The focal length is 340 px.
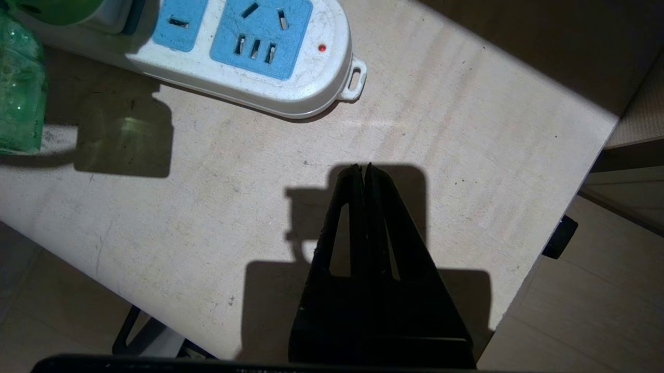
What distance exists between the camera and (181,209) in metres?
0.17

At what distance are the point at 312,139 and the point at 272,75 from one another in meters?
0.04

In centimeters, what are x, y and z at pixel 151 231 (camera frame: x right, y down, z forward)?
(-9.1, 2.2, 16.7)

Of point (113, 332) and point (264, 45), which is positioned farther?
point (113, 332)

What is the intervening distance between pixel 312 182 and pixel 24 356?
137.2cm

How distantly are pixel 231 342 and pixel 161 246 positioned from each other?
59mm

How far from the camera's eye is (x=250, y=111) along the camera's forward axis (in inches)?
6.49

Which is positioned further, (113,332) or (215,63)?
(113,332)

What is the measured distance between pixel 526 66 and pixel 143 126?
0.635ft

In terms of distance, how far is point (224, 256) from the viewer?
164mm

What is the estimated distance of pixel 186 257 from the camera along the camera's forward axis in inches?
6.50

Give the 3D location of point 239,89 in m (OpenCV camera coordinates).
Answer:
(-0.038, -0.040, 0.135)

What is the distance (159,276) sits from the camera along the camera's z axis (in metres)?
0.17

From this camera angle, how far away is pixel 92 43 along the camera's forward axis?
136 mm

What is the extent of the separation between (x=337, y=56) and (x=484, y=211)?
98 millimetres

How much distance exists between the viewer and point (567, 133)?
15.8 centimetres

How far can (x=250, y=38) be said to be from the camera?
133mm

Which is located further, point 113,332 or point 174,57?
point 113,332

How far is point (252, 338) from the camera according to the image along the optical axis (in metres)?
0.16

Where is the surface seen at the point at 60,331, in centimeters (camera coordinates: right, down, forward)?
(-82.9, 43.8, 100.4)

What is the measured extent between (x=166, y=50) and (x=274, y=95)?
47 mm
